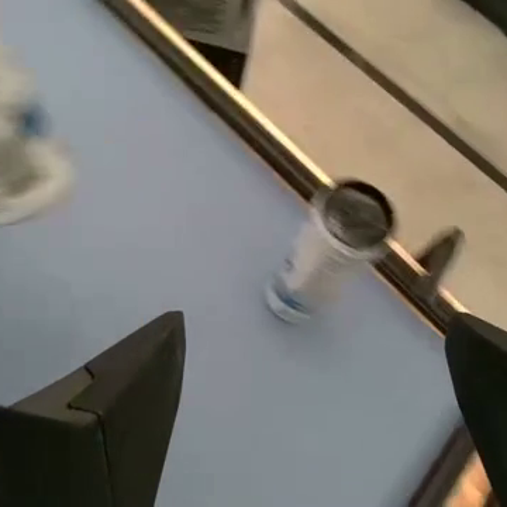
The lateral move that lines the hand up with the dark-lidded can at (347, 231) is 0.033m to the right.
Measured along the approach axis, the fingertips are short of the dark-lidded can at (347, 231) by 0.189m.
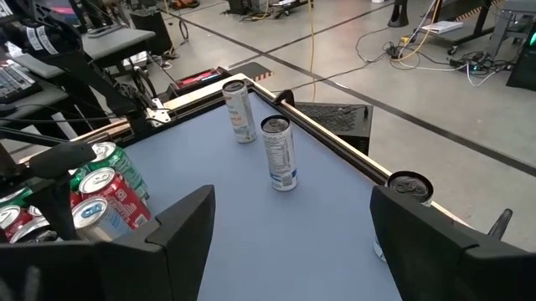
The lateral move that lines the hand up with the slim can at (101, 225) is 0.233m to the left.
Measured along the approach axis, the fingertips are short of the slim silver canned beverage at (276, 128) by 0.374m.
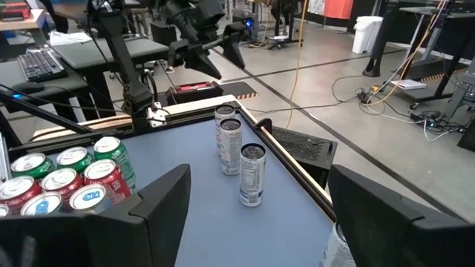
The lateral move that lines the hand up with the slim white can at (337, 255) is 0.138m to the right.
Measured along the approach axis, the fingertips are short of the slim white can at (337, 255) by 0.183m.
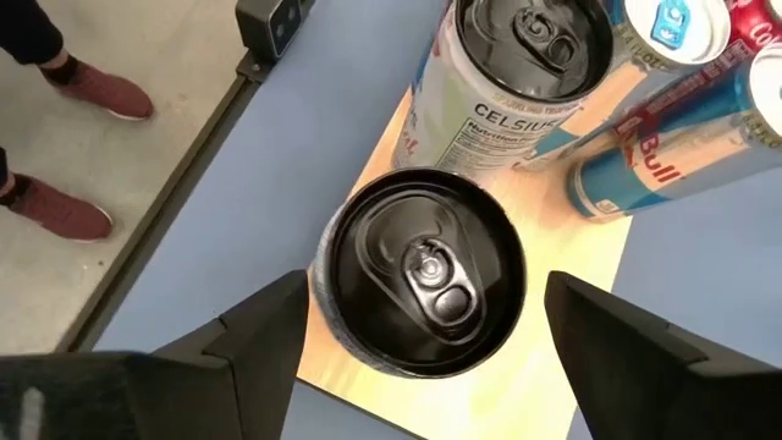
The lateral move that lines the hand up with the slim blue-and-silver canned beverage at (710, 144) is 0.139m to the right.
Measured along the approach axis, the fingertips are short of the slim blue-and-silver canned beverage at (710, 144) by 0.092m.
